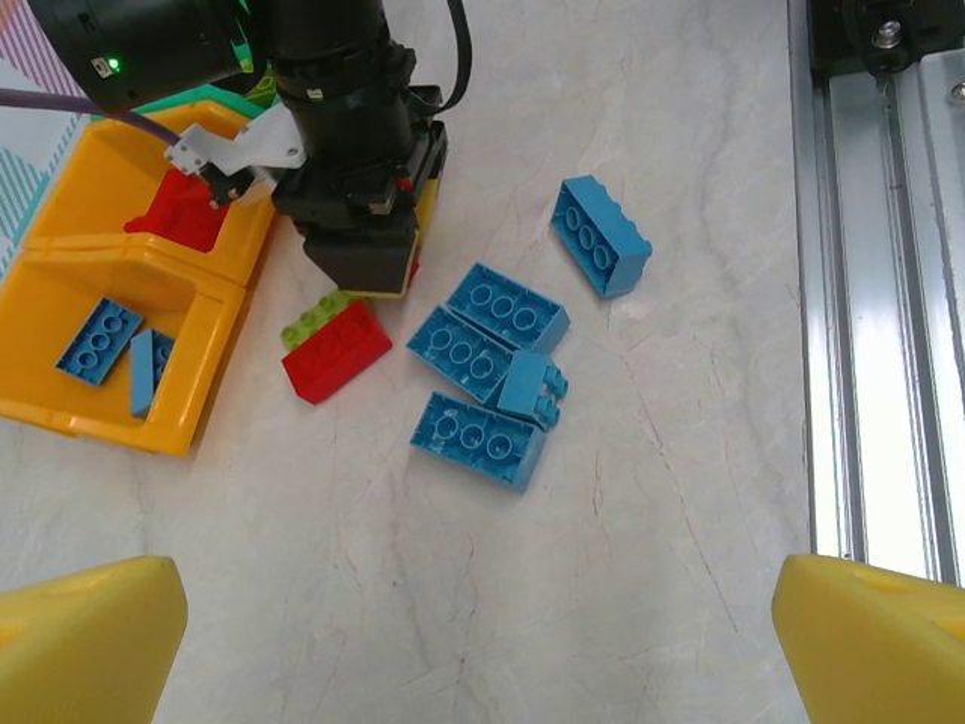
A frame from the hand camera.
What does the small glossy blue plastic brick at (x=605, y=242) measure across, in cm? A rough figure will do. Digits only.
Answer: 4
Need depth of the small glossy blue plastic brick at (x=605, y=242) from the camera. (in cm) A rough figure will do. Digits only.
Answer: 31
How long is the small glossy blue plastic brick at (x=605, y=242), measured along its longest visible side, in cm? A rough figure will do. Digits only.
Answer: 7
